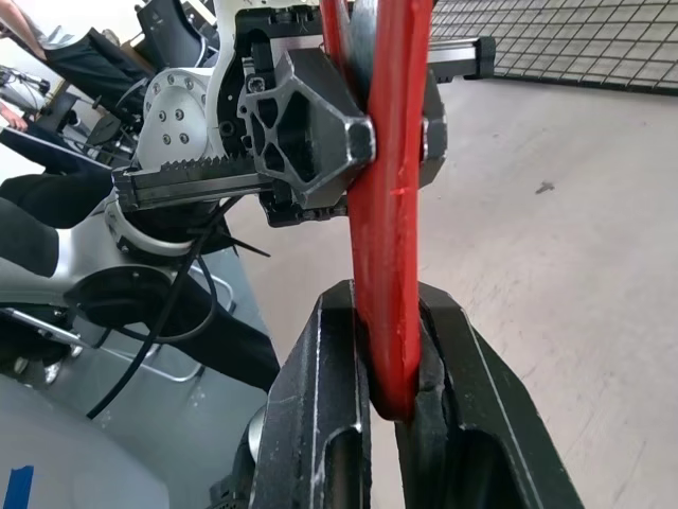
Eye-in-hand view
How far is the surface at (175, 107) beyond the surface at (433, 375) as seen from the camera? Measure in m. 0.146m
More than 0.03m between the camera and the surface at (319, 373)? yes
Going by depth from the camera, is the surface at (346, 93) the nearer one relative to the surface at (87, 313)? yes
camera distance: the surface at (450, 348) less than the surface at (132, 196)? yes
Estimate the distance that separates the surface at (450, 348) and the surface at (319, 373). Measure in m. 0.021m
Judging from the image, how far is the surface at (87, 313) from the surface at (175, 107)? Measure in m. 0.166m
Between the surface at (132, 196) and the surface at (433, 375), how far is it? Measure in m. 0.121m
